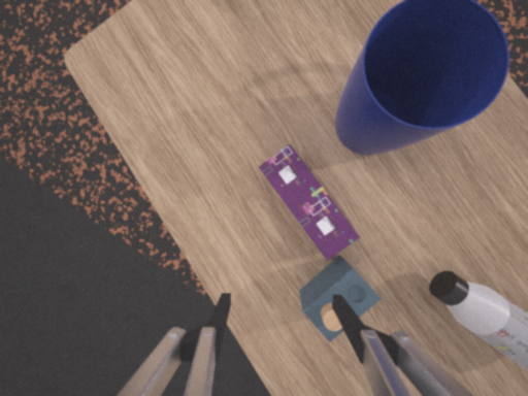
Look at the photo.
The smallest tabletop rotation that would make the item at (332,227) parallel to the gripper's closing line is 53 deg.
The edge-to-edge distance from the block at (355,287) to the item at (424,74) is 4 inches.
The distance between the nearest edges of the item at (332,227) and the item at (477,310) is 4 inches.
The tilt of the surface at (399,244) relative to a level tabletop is 0 deg.
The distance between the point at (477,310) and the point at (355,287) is 4 inches.
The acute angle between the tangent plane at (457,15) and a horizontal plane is 90 deg.
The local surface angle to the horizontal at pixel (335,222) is 0 deg.
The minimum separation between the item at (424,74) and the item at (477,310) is 5 inches.
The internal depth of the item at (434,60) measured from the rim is 4 inches.
